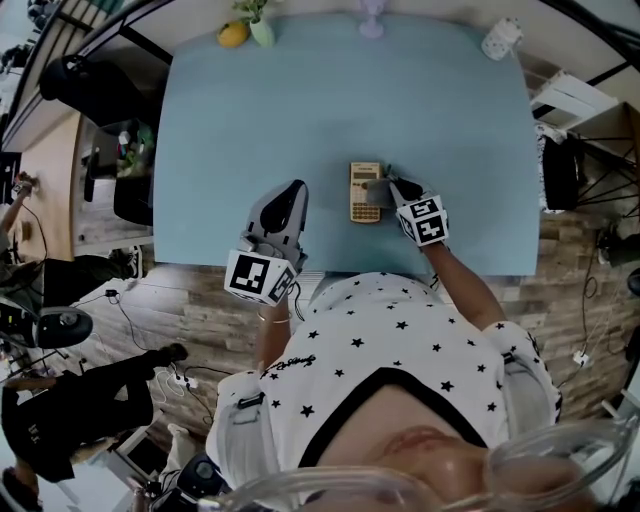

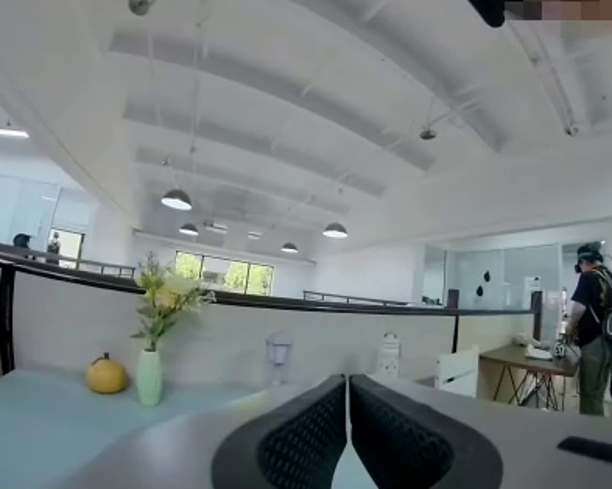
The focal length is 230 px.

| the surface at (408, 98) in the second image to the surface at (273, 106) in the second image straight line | 2.02 meters. |
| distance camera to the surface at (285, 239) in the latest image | 5.81 meters. |
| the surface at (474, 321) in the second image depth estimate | 1.09 meters. |
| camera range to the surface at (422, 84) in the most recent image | 2.22 meters. |
